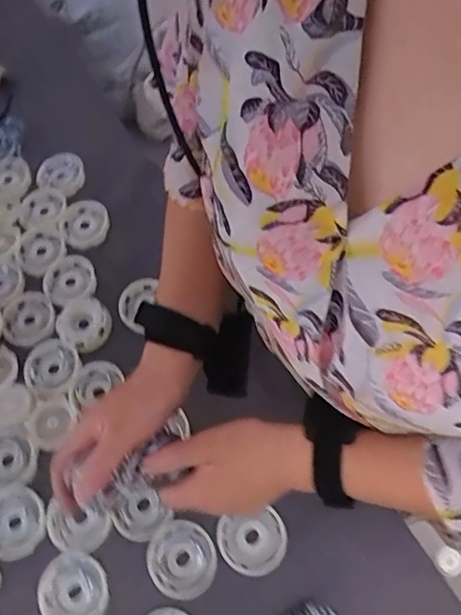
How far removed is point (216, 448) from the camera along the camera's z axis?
0.379 metres

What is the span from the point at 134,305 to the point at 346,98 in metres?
0.419

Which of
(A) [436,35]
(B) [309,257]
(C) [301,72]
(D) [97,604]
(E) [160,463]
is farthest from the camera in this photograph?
(D) [97,604]

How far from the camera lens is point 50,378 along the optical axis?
1.859 ft

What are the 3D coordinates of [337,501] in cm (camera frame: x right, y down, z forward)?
(7.3, 13.1, 37.3)

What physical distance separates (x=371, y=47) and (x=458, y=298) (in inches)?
4.50

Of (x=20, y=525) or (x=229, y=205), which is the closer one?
(x=229, y=205)

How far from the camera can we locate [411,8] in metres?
0.212

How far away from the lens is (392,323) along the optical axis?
0.269m

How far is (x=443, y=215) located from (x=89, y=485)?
0.922ft

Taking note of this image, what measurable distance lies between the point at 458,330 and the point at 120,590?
0.403m

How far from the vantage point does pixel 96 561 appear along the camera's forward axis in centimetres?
50.3

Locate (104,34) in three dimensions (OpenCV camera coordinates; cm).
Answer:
(-24.0, -52.0, 102.0)

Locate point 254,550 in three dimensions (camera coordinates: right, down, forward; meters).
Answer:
(0.022, 0.223, 0.505)

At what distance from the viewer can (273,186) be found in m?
0.284

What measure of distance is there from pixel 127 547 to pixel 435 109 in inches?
17.80

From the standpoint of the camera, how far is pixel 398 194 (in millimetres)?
246

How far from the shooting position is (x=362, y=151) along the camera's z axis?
249 mm

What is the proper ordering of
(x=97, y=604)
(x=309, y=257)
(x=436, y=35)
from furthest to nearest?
1. (x=97, y=604)
2. (x=309, y=257)
3. (x=436, y=35)

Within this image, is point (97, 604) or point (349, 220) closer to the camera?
point (349, 220)

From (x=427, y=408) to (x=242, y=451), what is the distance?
14.9cm

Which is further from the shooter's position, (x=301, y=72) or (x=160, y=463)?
(x=160, y=463)

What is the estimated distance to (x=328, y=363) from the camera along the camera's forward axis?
32.0 cm
